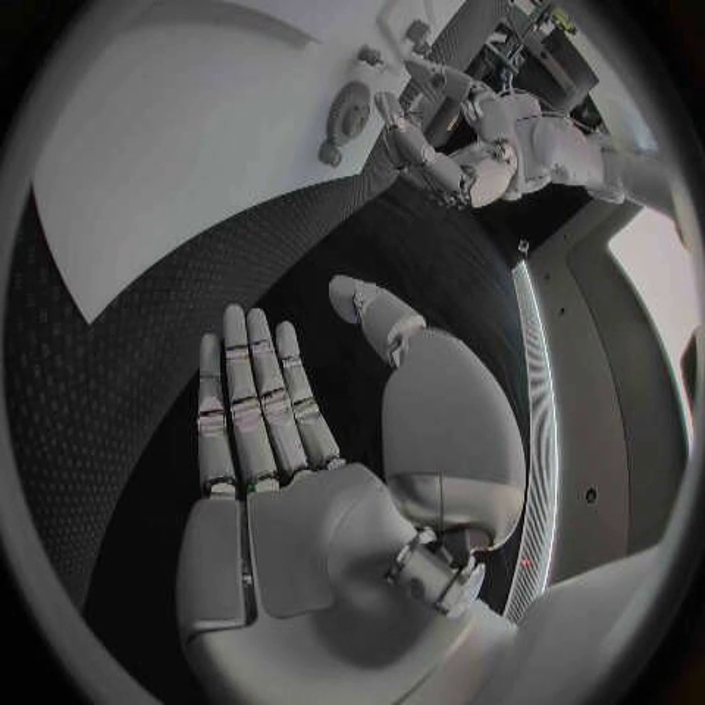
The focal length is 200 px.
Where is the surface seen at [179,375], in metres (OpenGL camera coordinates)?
(-0.193, -0.023, -0.177)

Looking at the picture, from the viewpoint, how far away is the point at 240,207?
0.131 meters

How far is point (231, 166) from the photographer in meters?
0.096

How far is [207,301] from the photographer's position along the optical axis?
0.166 metres

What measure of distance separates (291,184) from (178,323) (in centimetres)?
15.3

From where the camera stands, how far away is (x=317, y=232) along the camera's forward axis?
336 mm

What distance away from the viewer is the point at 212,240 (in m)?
0.127

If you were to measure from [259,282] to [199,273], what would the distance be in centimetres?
11.8

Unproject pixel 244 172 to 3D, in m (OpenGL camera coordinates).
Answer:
(-0.075, 0.103, -0.109)

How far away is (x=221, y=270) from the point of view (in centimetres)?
16.1

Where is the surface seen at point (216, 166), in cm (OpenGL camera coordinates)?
(-8.2, 9.1, -8.6)

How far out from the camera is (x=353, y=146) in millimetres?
214

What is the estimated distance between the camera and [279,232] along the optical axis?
0.723 ft

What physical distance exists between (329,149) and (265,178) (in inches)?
3.11

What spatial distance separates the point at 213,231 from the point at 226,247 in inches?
1.06

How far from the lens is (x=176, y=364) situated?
163 mm

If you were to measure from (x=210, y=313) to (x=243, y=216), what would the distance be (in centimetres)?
9.2
